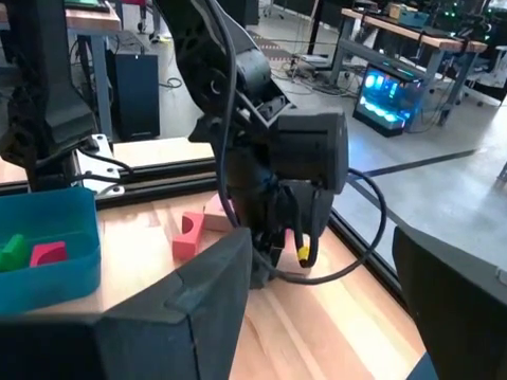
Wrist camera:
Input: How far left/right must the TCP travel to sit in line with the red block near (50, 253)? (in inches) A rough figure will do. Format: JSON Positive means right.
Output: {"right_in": -11}
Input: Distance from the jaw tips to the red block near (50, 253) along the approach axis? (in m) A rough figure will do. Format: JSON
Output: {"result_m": 0.23}
